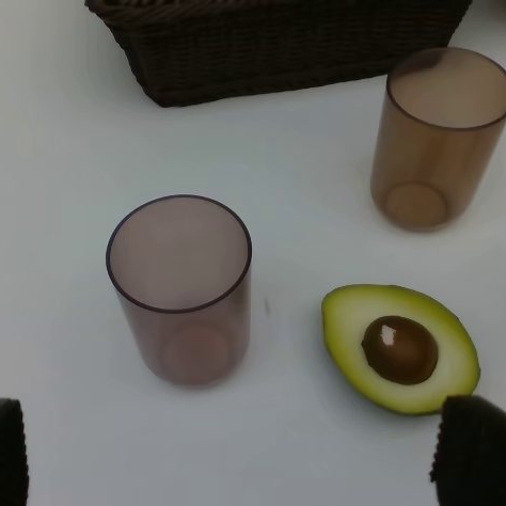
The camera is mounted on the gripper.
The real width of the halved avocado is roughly 7.6 centimeters.
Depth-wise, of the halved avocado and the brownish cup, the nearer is the halved avocado.
